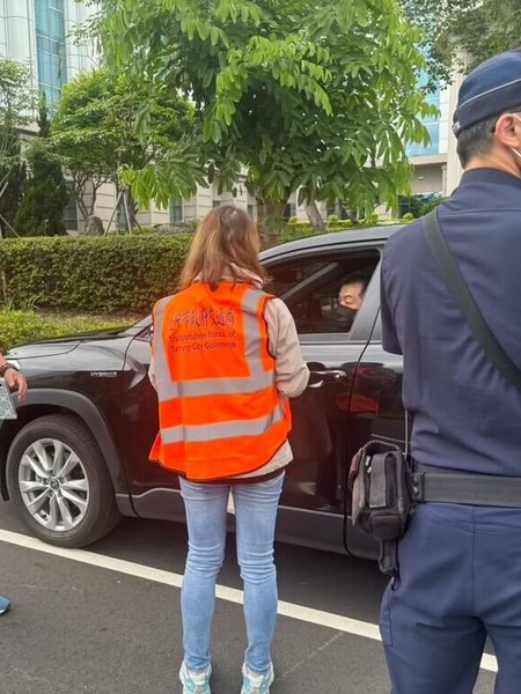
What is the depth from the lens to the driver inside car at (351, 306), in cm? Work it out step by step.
Edge pixels: (359, 275), (344, 330)
True span across the view ≈ 28.1 cm
Span in pixels = √((359 - 344)² + (330 - 275)²) = 57 px
Focal length ≈ 760 px
Distance from the camera = focal length · true span / span in pixels = 760 · 28.1 / 57 = 374.7 cm
